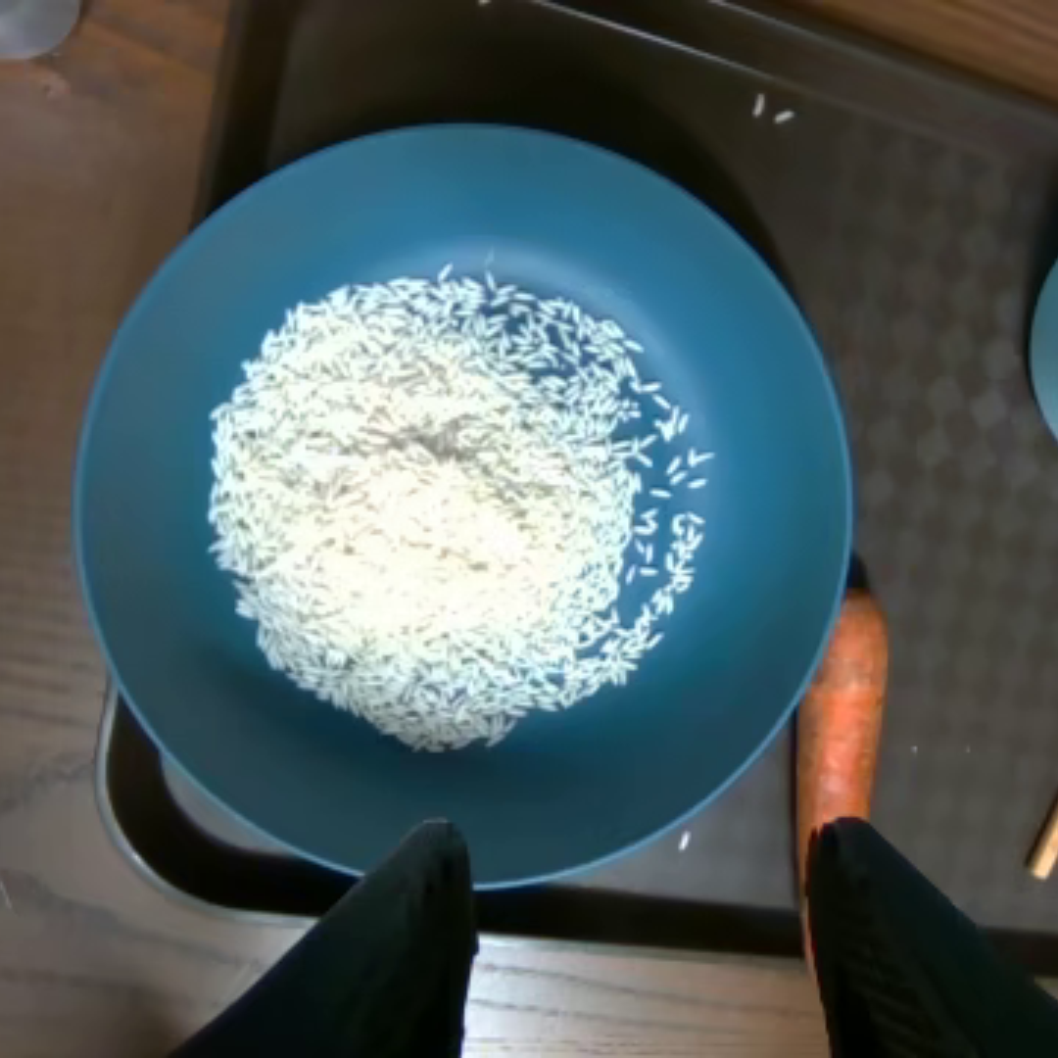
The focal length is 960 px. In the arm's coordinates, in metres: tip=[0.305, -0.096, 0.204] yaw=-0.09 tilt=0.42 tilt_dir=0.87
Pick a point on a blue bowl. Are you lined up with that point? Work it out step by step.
Blue bowl: at (521, 204)
Going straight down, the gripper lands at: (469, 565)
Gap right in the picture ≈ 0.014 m
Gap up in the picture ≈ 0.105 m
Picture right, in the arm's axes = (cos(yaw), sin(yaw)) = (cos(-0.09), sin(-0.09)) = (0.996, -0.090)
Picture up, in the arm's axes = (-sin(yaw), cos(yaw)) = (0.090, 0.996)
Move = gap right · picture right + gap up · picture up = 0.014 · (0.996, -0.090) + 0.105 · (0.090, 0.996) = (0.023, 0.103) m
New position = tip + move = (0.305, -0.096) + (0.023, 0.103) = (0.328, 0.007) m
Distance to move = √(0.023² + 0.103²) = 0.106 m
Lined up (within 0.02 m)? 0.106 ≥ 0.02, so no
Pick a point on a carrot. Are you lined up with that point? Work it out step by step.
Carrot: at (841, 709)
Going straight down, the gripper lands at: (469, 565)
Gap right in the picture ≈ 0.117 m
Gap up in the picture ≈ -0.047 m
Picture right, in the arm's axes = (cos(yaw), sin(yaw)) = (cos(-0.09), sin(-0.09)) = (0.996, -0.090)
Picture up, in the arm's axes = (-sin(yaw), cos(yaw)) = (0.090, 0.996)
Move = gap right · picture right + gap up · picture up = 0.117 · (0.996, -0.090) + (-0.047) · (0.090, 0.996) = (0.112, -0.057) m
New position = tip + move = (0.305, -0.096) + (0.112, -0.057) = (0.417, -0.153) m
Distance to move = √(0.112² + (-0.057)²) = 0.126 m
Lined up (within 0.02 m)? 0.126 ≥ 0.02, so no
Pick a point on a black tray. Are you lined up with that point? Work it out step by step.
Black tray: at (912, 186)
Going straight down, the gripper lands at: (469, 565)
Gap right in the picture ≈ 0.146 m
Gap up in the picture ≈ 0.123 m
Picture right, in the arm's axes = (cos(yaw), sin(yaw)) = (cos(-0.09), sin(-0.09)) = (0.996, -0.090)
Picture up, in the arm's axes = (-sin(yaw), cos(yaw)) = (0.090, 0.996)
Move = gap right · picture right + gap up · picture up = 0.146 · (0.996, -0.090) + 0.123 · (0.090, 0.996) = (0.156, 0.109) m
New position = tip + move = (0.305, -0.096) + (0.156, 0.109) = (0.461, 0.013) m
Distance to move = √(0.156² + 0.109²) = 0.190 m
Lined up (within 0.02 m)? 0.190 ≥ 0.02, so no
